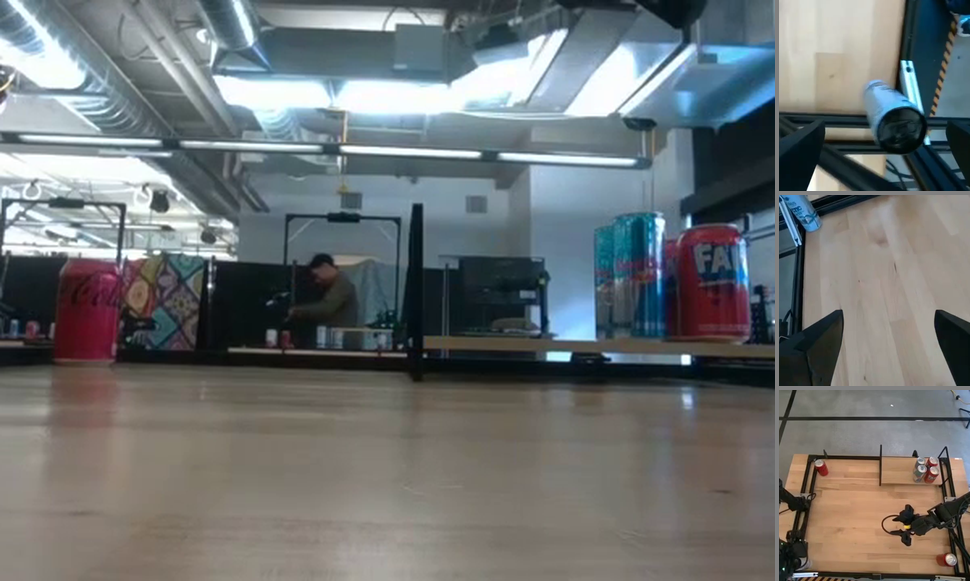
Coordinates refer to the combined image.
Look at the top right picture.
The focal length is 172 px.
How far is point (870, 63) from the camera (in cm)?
30.9
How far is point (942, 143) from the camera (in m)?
0.35
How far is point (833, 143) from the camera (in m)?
0.32
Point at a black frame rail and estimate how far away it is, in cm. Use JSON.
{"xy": [803, 117], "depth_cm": 30.3}
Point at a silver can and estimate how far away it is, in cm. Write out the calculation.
Location: (894, 116)
Endpoints: (873, 138), (907, 98)
Size in the image = √((907 - 873)² + (138 - 98)²) = 52 px
Real size ≈ 5.6 cm
Depth = focal length · real size / size in the image = 172 · 5.6 / 52 = 18.5 cm
